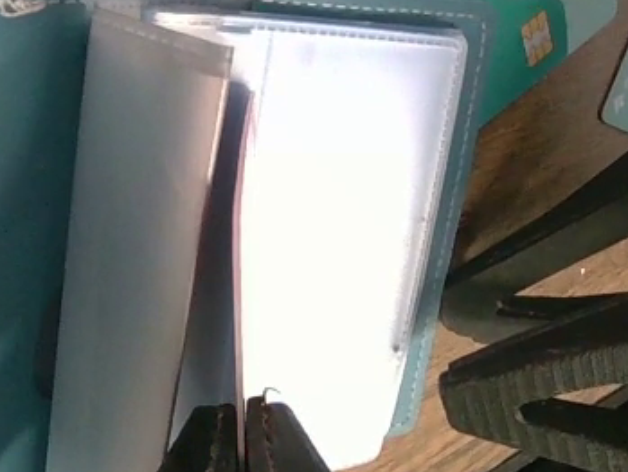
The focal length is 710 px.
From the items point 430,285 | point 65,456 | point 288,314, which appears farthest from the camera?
point 430,285

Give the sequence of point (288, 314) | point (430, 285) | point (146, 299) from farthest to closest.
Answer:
point (430, 285), point (288, 314), point (146, 299)

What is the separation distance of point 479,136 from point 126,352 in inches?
3.95

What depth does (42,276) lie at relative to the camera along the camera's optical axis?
11.4cm

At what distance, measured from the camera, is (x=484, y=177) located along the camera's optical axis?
0.172m

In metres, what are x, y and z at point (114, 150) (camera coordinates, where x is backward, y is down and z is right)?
(-0.099, -0.012, -0.029)

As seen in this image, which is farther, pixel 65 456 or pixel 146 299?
pixel 65 456

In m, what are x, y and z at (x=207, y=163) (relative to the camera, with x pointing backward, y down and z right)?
(-0.087, -0.009, -0.013)

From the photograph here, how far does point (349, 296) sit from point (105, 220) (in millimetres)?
60

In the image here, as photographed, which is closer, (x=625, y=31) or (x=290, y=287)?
(x=290, y=287)

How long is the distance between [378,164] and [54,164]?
6.1 centimetres

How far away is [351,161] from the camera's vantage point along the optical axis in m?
0.134

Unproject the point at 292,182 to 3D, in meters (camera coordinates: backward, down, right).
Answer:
(-0.128, -0.010, -0.004)

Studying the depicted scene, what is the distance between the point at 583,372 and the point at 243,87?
80 millimetres

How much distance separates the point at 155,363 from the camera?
0.318ft

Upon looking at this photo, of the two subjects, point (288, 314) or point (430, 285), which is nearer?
point (288, 314)

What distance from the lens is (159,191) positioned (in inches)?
3.63

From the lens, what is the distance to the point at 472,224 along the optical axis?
0.176 metres

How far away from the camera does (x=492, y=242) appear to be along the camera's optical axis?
0.183 metres

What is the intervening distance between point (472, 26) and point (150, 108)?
0.083 m

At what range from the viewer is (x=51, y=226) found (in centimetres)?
11.1

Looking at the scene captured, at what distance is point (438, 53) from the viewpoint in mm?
136
